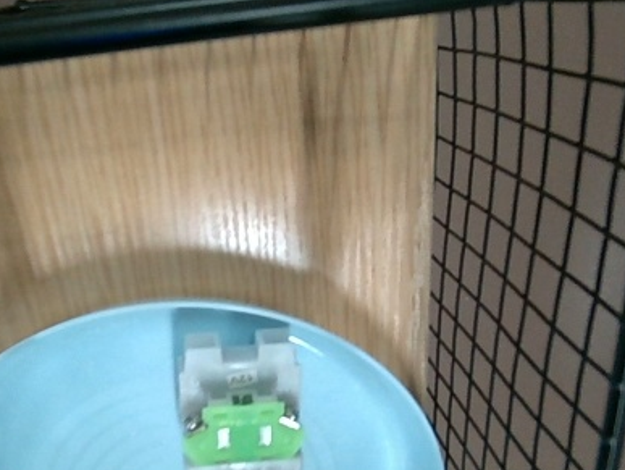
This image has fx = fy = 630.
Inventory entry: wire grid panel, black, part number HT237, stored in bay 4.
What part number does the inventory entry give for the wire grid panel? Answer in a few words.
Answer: HT237
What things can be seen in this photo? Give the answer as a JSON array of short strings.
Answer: ["light blue plate", "green and translucent grey plastic part", "wood-grain surface", "black wire grid", "dark bar along the top"]
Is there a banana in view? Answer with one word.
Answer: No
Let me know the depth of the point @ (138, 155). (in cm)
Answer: 18.0 centimeters
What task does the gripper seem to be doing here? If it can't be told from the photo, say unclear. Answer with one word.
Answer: Unclear
